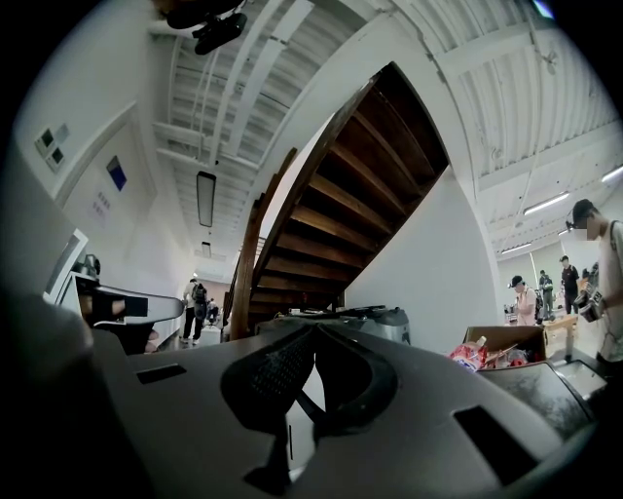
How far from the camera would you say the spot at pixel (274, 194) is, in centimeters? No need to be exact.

146 centimeters

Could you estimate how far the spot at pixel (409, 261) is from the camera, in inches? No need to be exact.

60 inches

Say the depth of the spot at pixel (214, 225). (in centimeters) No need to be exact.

286 centimeters

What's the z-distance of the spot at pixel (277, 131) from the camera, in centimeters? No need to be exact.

102 centimeters

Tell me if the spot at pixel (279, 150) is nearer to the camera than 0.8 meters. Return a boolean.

False

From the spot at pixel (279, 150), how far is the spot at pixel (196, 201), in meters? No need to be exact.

2.00 meters

